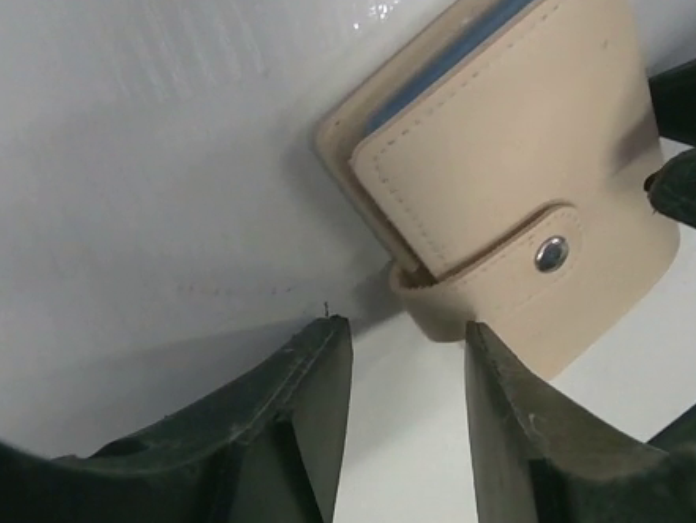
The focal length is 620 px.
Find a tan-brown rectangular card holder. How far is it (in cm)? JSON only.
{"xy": [499, 190], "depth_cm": 13.5}
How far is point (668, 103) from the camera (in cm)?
16.6
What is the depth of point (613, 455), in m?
0.07
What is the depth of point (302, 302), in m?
0.15
